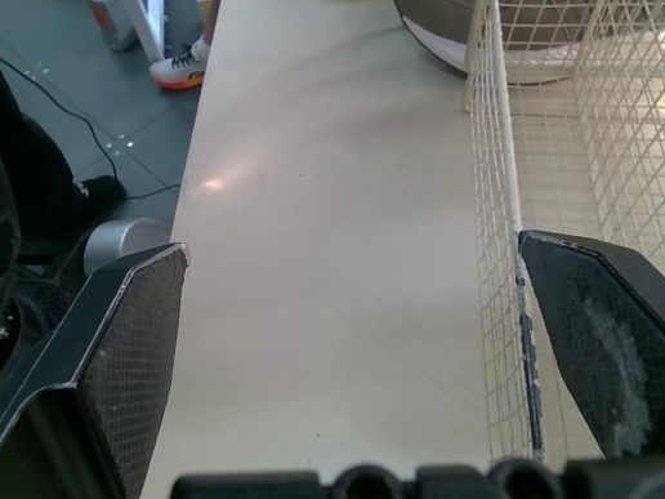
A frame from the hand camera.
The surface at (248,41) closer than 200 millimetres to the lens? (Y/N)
N
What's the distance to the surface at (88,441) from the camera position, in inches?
about 2.5 inches
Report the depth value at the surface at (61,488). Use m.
about 0.062 metres
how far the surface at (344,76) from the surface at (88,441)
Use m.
about 0.344 metres
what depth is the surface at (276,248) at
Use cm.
about 29.7 centimetres
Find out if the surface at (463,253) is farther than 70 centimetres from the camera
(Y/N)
N
